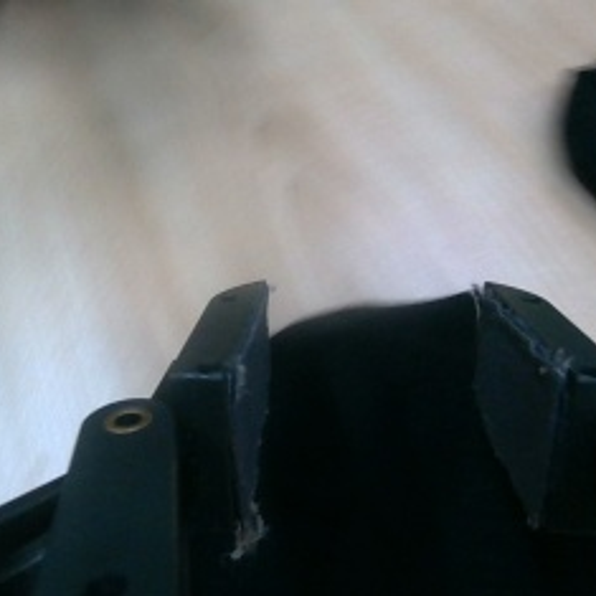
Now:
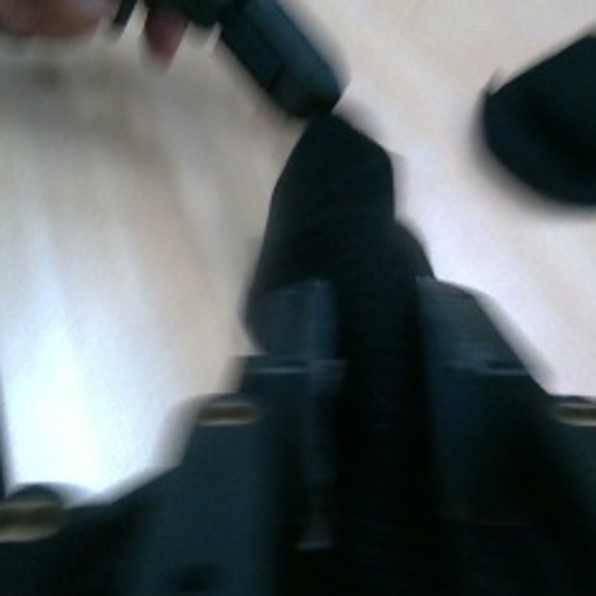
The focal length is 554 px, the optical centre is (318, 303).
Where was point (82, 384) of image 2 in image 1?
hidden
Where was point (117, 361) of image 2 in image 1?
hidden
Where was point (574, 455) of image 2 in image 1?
on the gripper
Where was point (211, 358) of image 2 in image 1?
hidden
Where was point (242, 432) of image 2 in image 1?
on the gripper
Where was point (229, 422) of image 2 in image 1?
on the gripper
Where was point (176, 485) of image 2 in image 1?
on the gripper
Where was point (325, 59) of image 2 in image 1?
moved
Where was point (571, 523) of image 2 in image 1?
on the gripper
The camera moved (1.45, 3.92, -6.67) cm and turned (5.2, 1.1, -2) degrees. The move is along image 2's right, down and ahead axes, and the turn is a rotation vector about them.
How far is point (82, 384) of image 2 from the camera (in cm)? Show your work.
In image 1: hidden, so can't triangulate
Depth by eye: about 18.6 cm
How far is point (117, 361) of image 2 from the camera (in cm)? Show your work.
In image 1: hidden, so can't triangulate
Depth by eye: about 19.2 cm
